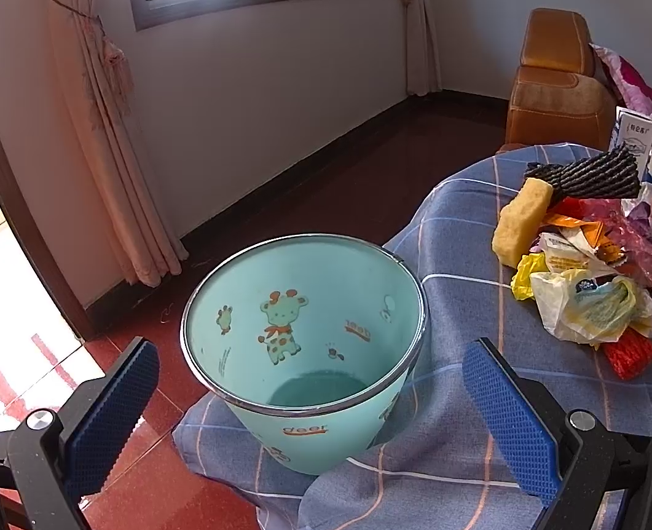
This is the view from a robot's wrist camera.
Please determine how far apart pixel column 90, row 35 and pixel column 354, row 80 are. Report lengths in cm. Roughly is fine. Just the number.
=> 148
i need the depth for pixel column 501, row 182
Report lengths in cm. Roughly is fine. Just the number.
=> 45
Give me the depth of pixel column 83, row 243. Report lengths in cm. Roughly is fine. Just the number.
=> 97
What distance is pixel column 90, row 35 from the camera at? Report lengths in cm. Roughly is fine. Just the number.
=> 68
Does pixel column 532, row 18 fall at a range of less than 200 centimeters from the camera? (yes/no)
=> Yes.
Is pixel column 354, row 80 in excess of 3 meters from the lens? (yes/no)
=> No.
